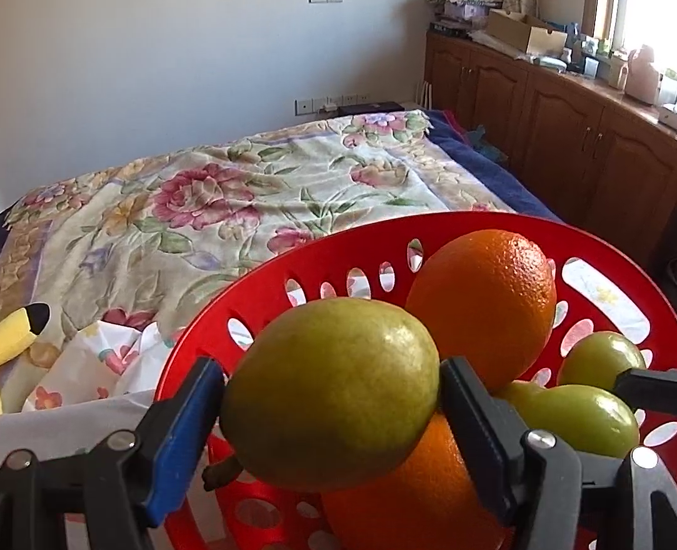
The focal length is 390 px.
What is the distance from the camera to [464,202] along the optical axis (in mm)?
892

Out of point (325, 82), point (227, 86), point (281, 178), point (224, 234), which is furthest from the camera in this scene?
point (325, 82)

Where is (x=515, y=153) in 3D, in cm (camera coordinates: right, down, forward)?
(78.9, -53.4, 151.7)

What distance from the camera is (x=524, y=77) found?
1.30 meters

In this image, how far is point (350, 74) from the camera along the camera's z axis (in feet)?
5.93

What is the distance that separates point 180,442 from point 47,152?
6.751 ft

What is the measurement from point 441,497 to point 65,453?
0.761ft

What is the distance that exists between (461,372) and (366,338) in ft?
0.10

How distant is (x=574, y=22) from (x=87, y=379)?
2.09m

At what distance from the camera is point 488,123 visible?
5.295 feet

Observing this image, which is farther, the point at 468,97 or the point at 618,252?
the point at 468,97

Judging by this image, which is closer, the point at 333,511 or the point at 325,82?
the point at 333,511

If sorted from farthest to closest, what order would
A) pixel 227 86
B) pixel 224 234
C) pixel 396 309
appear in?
1. pixel 227 86
2. pixel 224 234
3. pixel 396 309

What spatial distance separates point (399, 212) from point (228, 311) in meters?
0.72

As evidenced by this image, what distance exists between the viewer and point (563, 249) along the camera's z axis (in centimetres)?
20.0

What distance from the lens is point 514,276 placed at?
0.16 m

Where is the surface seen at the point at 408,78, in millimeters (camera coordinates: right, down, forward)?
(397, -1099, 1929)

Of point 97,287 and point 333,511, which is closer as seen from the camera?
point 333,511

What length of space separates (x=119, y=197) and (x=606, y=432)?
3.575 ft

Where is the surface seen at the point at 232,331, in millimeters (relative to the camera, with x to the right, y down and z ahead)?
(-52, 28, 182)

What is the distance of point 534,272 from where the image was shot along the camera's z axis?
0.534ft

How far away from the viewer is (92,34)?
46.63 inches

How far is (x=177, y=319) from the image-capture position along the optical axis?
0.61 meters
